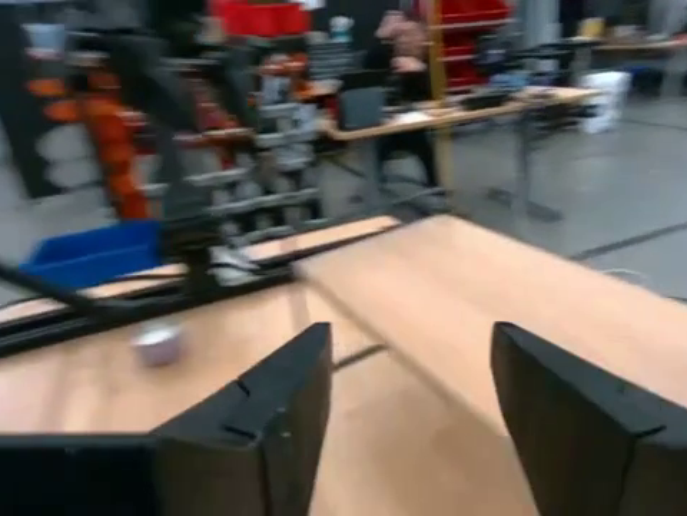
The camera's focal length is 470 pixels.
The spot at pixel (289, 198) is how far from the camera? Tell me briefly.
It's 2.43 m away.

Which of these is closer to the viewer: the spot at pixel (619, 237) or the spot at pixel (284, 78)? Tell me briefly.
The spot at pixel (284, 78).

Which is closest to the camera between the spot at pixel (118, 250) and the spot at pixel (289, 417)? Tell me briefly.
Going with the spot at pixel (289, 417).

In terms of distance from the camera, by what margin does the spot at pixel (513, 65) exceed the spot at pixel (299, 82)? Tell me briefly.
2.10 m, approximately.

